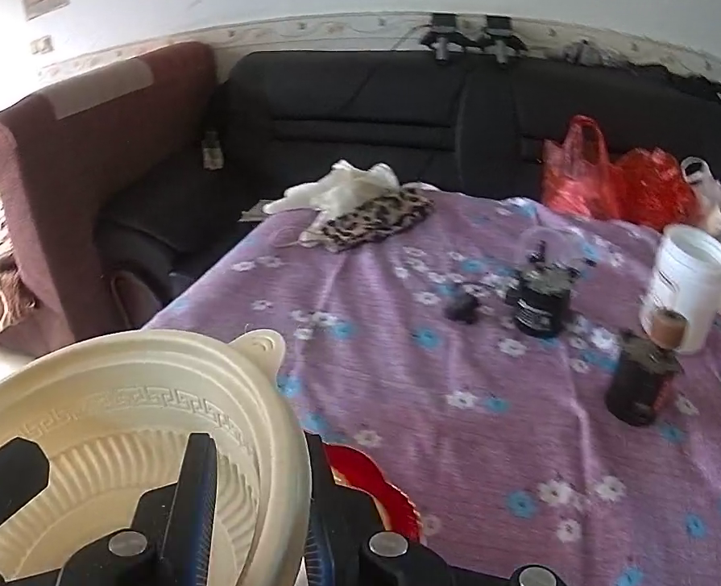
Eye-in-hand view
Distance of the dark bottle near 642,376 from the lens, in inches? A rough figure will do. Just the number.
14

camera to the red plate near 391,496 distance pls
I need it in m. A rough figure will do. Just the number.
0.28

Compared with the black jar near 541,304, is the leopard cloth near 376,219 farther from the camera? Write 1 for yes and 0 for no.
1

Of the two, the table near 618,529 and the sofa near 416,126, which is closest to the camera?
table

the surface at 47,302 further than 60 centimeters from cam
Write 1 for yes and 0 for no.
1

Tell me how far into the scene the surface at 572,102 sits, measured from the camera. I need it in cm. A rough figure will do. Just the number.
130

